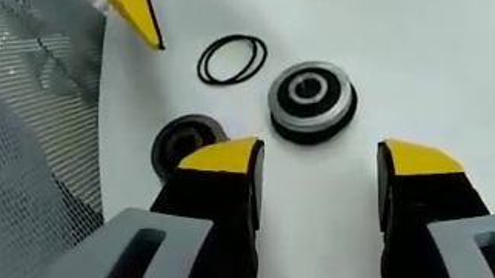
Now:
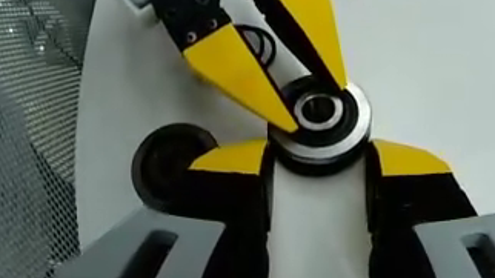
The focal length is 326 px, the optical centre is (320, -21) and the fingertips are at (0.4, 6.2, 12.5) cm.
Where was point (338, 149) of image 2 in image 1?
[325, 117]
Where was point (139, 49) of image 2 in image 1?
[150, 63]
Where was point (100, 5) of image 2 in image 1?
[110, 28]
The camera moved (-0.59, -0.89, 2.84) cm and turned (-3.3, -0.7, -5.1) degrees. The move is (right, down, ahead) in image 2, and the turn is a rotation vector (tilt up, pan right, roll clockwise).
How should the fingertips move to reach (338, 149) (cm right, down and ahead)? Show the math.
Same point in image 1: (325, 117)
Lens distortion: too large to triangulate
Depth by eye: about 11.0 cm
Right of the camera: about 0.7 cm
Down from the camera: about 6.3 cm
From the fingertips = (right, down, depth) - fingertips = (0.7, 6.3, 11.0) - (0.4, 6.2, 12.5) = (0.3, 0.1, -1.5) cm
Would closing now pinch that exact spot? yes
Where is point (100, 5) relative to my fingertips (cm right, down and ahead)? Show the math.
Same point in image 1: (110, 28)
Lens distortion: too large to triangulate
Depth by eye: about 22.2 cm
Right of the camera: about -17.9 cm
Down from the camera: about 2.1 cm
From the fingertips = (right, down, depth) - fingertips = (-17.9, 2.1, 22.2) - (0.4, 6.2, 12.5) = (-18.3, -4.1, 9.7) cm
Would closing now pinch that exact spot? no
